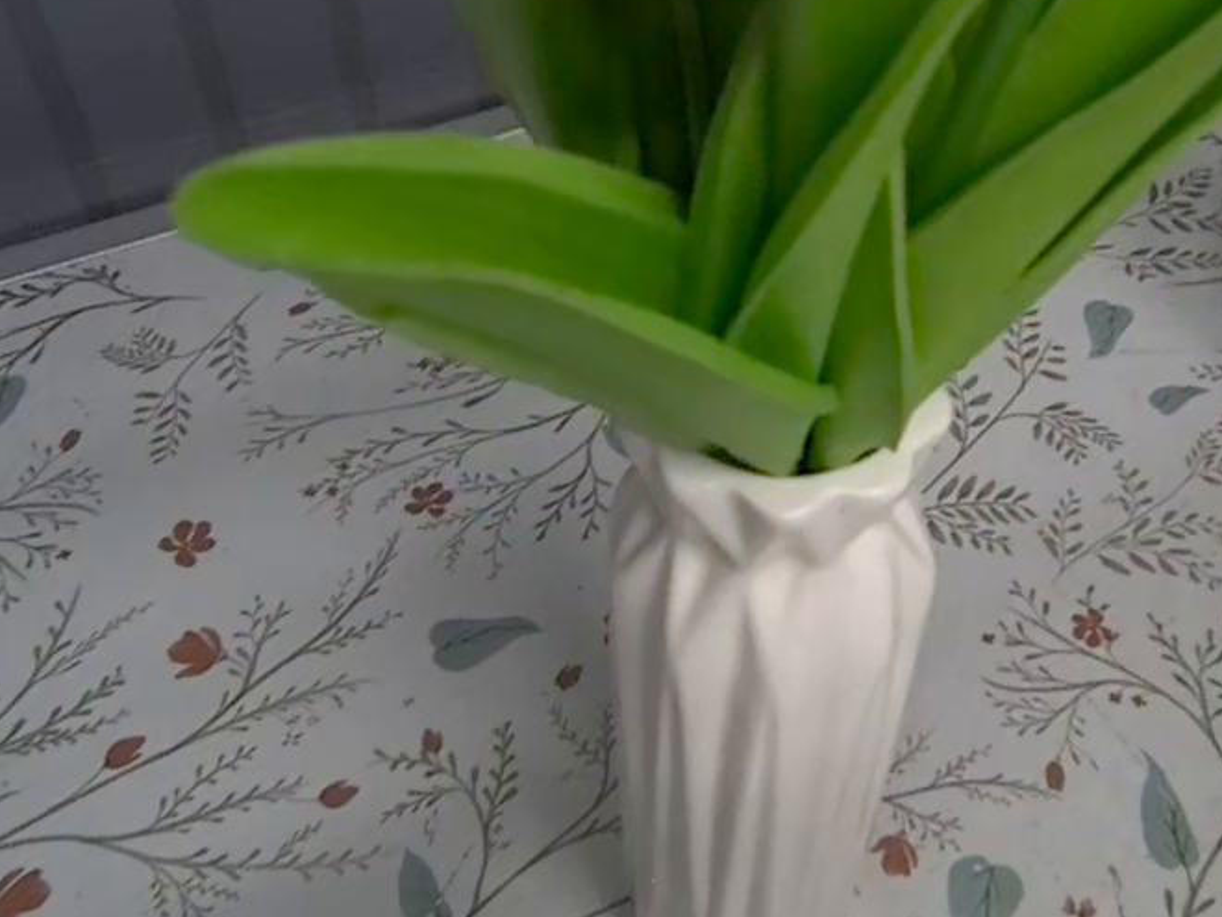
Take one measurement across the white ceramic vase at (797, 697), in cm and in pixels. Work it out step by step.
True size ≈ 5.2 cm
Endpoints: (616, 680), (902, 707)
Apparent size = sqrt((902 - 616)^2 + (707 - 680)^2) = 287 px
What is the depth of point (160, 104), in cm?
49.2
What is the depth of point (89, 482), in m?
0.40
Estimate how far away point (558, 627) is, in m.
0.38
